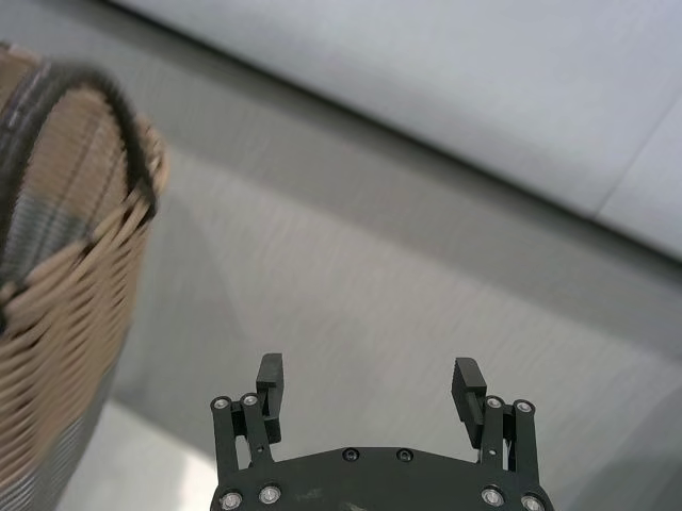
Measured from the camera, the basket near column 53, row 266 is 18.4 cm away.
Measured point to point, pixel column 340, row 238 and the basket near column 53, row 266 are 40.0 cm apart.
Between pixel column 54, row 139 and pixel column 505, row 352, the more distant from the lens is pixel column 505, row 352.
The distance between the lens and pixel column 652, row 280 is 56.7 cm.
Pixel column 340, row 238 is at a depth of 56.2 cm.
